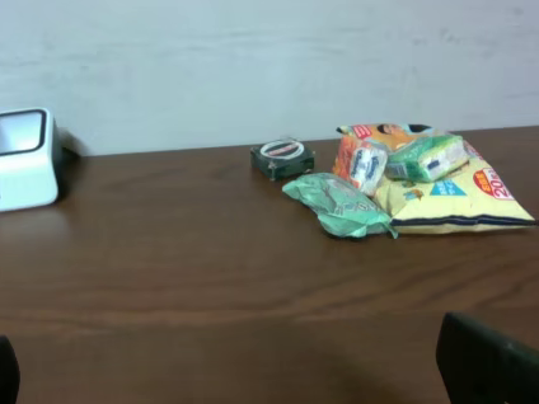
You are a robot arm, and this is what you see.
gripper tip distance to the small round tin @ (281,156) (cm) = 41.8
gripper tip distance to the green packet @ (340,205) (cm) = 32.9
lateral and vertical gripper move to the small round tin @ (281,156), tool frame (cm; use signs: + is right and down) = (7.6, 7.4)
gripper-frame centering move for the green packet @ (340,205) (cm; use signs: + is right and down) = (11.9, 8.8)
